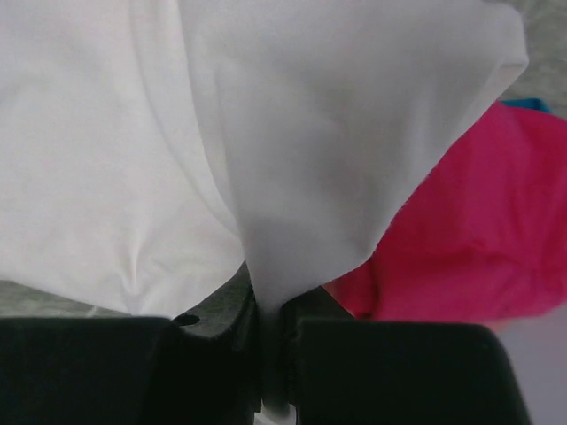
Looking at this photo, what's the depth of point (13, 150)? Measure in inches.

7.7

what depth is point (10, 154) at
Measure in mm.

196

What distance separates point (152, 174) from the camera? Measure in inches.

7.8

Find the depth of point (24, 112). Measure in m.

0.191

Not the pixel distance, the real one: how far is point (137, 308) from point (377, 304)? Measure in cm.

16.1

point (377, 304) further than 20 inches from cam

No.

